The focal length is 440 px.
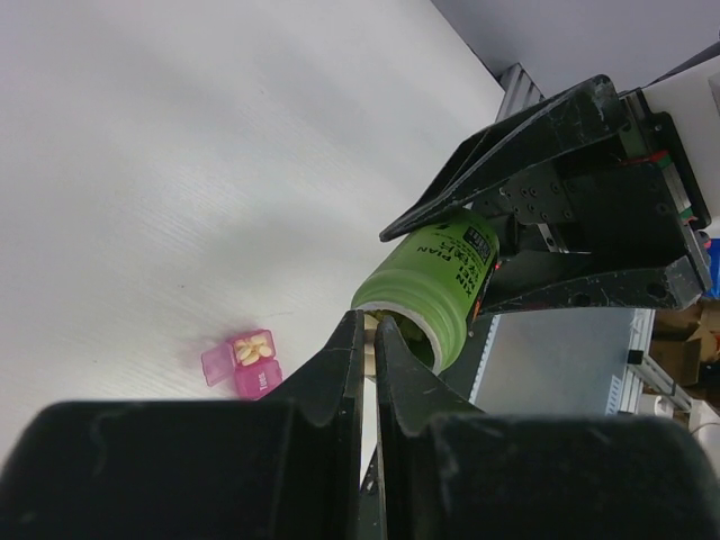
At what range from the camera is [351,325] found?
131 mm

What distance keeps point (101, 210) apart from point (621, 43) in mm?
690

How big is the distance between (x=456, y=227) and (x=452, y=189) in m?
0.019

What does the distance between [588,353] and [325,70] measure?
2.095ft

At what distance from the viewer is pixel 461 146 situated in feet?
0.833

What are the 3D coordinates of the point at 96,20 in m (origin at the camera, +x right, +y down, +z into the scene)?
(-0.223, -0.207, 0.360)

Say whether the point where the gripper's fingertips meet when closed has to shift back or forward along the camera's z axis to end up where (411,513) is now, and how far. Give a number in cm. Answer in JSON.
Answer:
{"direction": "back", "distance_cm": 10.0}

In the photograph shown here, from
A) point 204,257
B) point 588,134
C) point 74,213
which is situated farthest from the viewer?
point 204,257

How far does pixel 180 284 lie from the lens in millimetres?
385

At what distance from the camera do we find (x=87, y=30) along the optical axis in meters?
0.356

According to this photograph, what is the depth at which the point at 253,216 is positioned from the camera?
1.408 ft

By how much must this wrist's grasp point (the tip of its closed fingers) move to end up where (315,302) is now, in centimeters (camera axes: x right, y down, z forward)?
(-5.4, 1.4, 31.4)

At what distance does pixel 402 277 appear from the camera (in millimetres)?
173

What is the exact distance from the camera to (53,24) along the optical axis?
0.343 metres

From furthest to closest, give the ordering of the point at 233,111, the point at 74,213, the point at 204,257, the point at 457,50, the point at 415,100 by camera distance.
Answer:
1. the point at 457,50
2. the point at 415,100
3. the point at 233,111
4. the point at 204,257
5. the point at 74,213

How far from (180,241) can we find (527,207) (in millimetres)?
291

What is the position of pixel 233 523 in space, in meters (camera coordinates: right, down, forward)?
(-0.009, 0.017, 0.029)

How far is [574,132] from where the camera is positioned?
170mm

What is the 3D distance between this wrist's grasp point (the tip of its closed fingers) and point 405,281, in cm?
3.0

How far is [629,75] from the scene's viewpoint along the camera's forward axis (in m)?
0.654

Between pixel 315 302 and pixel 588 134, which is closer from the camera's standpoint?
pixel 588 134

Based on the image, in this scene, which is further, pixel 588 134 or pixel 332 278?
pixel 332 278

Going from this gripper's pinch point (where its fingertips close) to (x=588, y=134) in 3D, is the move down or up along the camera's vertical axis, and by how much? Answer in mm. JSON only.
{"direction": "up", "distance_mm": 71}

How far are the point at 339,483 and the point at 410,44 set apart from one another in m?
0.612

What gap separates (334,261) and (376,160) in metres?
0.138

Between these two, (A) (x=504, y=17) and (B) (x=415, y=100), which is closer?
(B) (x=415, y=100)

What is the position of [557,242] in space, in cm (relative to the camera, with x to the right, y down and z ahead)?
(10.9, -1.6, 24.9)
